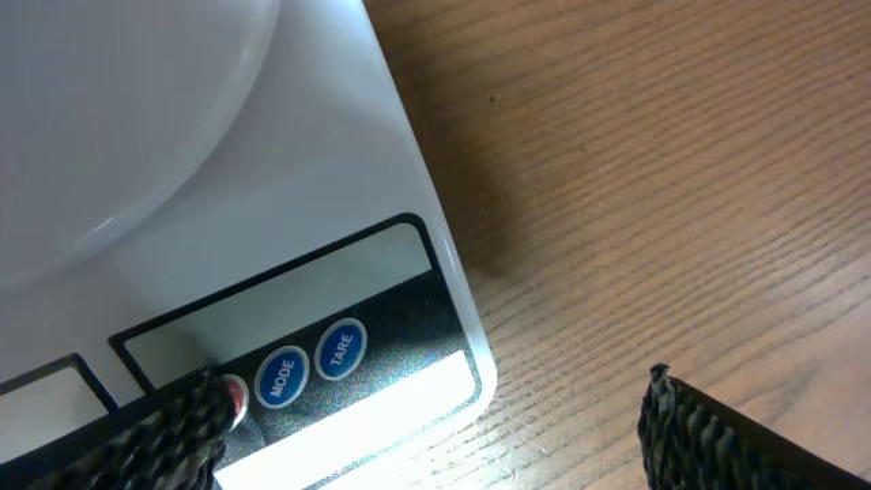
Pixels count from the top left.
| gripper-frame in-plane gripper move to the scale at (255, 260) (metres; positive means right and up) | -0.037, +0.029 |
| depth to the scale (metres) | 0.091 |
